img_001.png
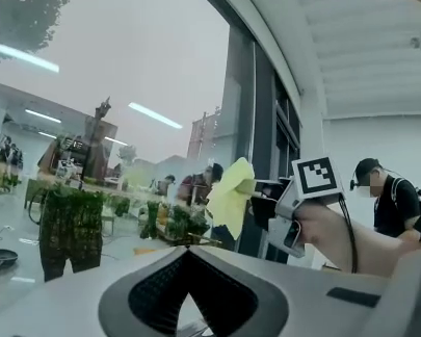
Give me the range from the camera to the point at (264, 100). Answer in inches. 37.8 inches
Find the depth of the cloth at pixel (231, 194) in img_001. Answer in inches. 12.3 inches
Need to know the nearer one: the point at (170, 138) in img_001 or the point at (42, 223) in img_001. the point at (42, 223) in img_001
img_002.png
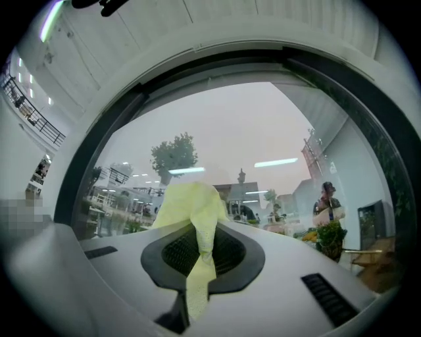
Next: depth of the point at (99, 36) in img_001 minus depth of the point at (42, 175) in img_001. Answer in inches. 4.1 inches
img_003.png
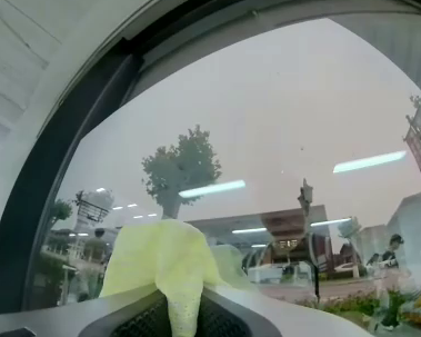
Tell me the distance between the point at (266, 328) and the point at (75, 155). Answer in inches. 29.4 inches
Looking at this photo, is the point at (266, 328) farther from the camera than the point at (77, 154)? no
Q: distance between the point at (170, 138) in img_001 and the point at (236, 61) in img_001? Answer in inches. 35.2 inches
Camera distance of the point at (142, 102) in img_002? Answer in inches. 36.3 inches
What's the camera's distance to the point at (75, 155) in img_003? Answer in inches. 21.1 inches
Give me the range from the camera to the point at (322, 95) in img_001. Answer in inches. 64.8 inches
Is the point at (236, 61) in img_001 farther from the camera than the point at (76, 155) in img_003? yes
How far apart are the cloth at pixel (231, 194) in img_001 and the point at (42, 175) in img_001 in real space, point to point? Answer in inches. 22.8 inches
